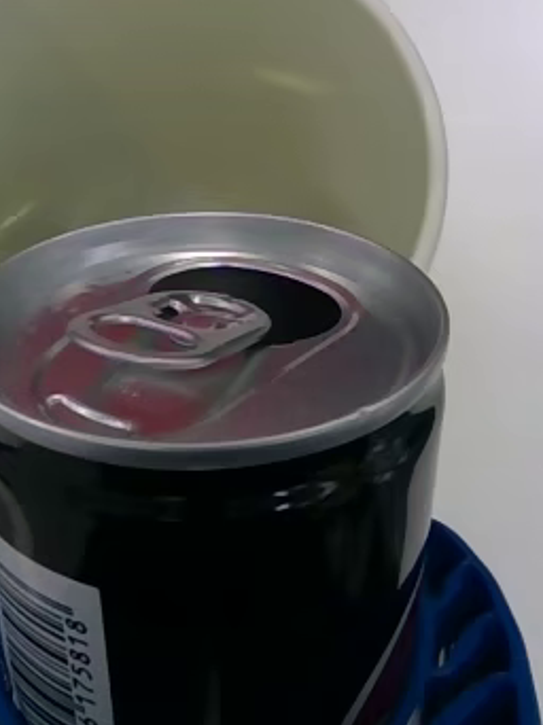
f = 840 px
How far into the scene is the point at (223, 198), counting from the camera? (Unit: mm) The camera is 462mm from the point at (223, 198).
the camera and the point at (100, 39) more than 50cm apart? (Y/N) N
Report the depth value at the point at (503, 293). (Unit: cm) It's 48.9cm away.
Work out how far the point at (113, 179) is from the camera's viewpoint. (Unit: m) Looks like 0.436m.
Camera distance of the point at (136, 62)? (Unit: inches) Around 14.0in.
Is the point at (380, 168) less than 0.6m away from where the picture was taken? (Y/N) Y
